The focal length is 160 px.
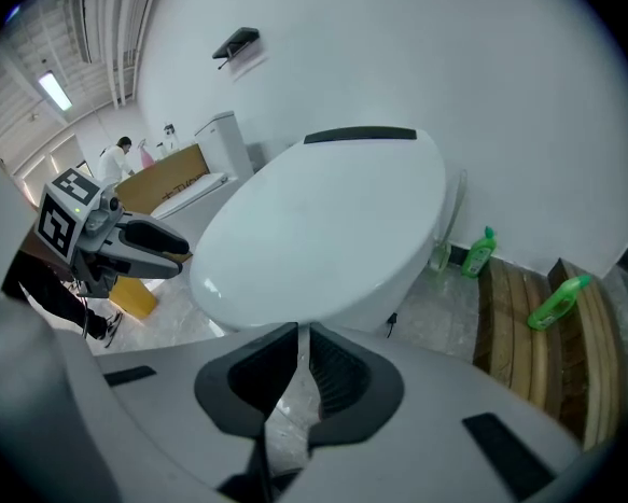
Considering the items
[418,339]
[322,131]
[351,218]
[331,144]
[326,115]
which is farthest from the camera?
[326,115]

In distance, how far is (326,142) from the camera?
0.374 meters

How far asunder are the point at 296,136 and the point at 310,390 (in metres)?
1.003

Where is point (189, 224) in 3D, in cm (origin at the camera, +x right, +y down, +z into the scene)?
(-60.9, -12.7, 66.5)

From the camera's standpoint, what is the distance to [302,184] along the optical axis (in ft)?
0.765

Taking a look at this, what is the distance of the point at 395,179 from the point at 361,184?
1.84 inches

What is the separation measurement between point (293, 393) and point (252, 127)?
1247mm

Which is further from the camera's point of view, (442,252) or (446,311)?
(442,252)

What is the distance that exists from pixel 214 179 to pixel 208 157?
0.249 m

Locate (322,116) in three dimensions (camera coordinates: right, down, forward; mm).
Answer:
(41, -550, 548)

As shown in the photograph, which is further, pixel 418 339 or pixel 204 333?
pixel 204 333

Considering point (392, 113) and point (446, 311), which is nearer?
point (392, 113)

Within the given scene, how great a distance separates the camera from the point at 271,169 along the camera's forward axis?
1.056 feet

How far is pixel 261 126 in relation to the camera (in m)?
0.732

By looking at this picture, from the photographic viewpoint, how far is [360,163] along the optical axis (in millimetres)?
238

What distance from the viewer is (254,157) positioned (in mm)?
927

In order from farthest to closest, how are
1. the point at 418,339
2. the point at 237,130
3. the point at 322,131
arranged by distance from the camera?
the point at 237,130
the point at 418,339
the point at 322,131

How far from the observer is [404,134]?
0.296 m

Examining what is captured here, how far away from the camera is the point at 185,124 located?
1.110 metres

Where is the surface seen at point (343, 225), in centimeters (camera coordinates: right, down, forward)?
(2.9, -2.6, 16.0)

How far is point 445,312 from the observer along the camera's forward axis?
49.5cm

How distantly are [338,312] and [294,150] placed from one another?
428 millimetres

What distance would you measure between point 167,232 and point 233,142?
0.728m
